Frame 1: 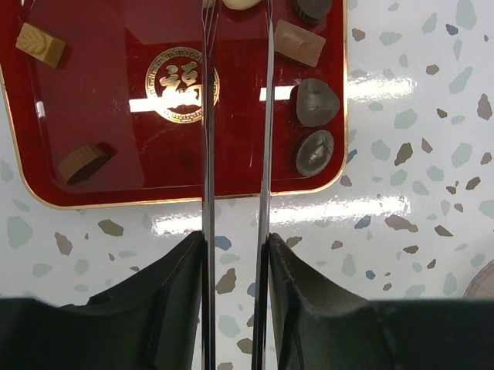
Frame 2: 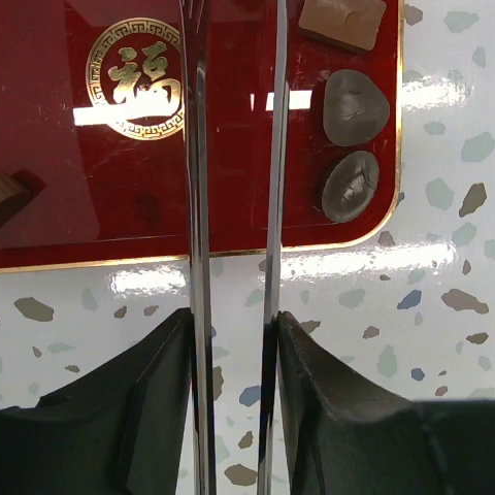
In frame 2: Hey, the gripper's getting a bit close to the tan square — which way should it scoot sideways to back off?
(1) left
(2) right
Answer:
(1) left
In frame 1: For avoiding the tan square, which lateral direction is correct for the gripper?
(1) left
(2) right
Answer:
(2) right
